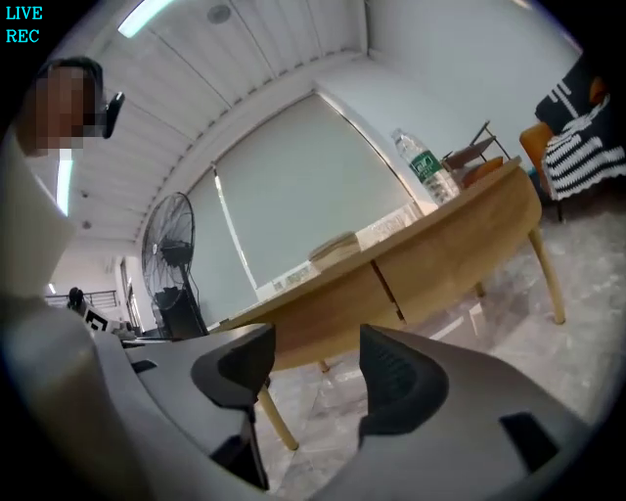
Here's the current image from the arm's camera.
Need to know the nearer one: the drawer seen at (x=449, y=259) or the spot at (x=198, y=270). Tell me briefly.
Closer: the drawer seen at (x=449, y=259)

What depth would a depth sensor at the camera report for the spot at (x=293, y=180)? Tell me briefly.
Maybe 1.5 meters.

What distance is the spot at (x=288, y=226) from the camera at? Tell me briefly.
It's roughly 1.5 meters from the lens.

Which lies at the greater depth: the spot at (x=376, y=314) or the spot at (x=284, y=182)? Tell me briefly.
Farther: the spot at (x=284, y=182)

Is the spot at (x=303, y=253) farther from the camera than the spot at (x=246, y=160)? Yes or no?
No.

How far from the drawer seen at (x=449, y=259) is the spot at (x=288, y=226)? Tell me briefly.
Best guess: 1.4 meters.

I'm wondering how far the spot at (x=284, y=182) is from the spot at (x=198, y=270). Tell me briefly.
1.7 meters or so.

